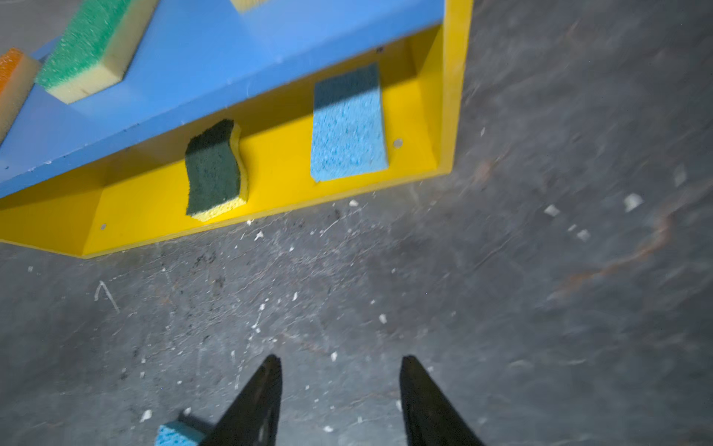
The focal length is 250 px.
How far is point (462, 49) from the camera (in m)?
0.129
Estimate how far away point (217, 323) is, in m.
0.256
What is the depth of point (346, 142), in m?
0.247
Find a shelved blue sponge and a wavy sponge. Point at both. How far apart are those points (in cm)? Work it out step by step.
Shelved blue sponge: at (347, 127), depth ~ 25.3 cm
Wavy sponge: at (214, 163), depth ~ 28.6 cm
Offset across the image ~ 15.5 cm
Depth offset = 28.6 - 25.3 = 3.3 cm
Straight-line distance = sqrt(offset across the image**2 + depth offset**2) = sqrt(15.5**2 + 3.3**2) = 15.8 cm
